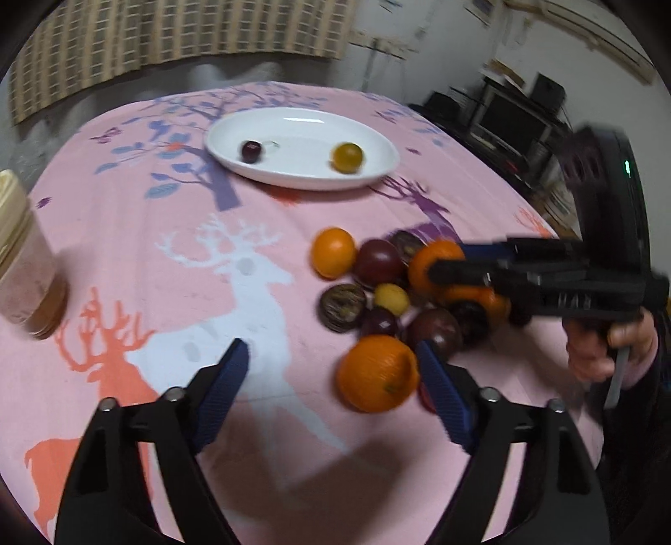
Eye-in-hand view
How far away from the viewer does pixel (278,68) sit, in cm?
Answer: 79.3
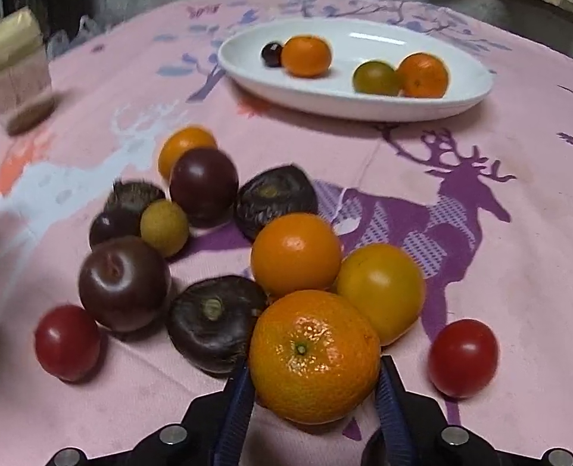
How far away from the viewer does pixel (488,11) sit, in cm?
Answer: 79.2
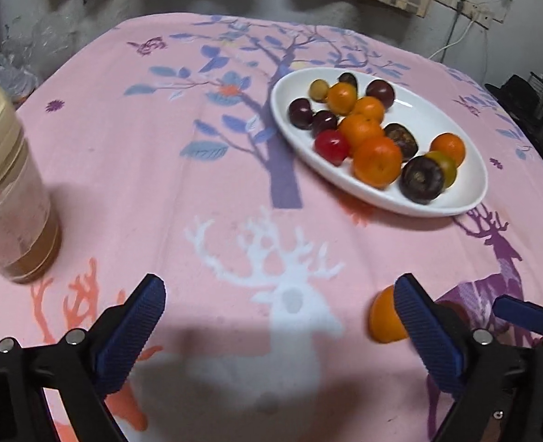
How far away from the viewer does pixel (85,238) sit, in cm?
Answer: 16.7
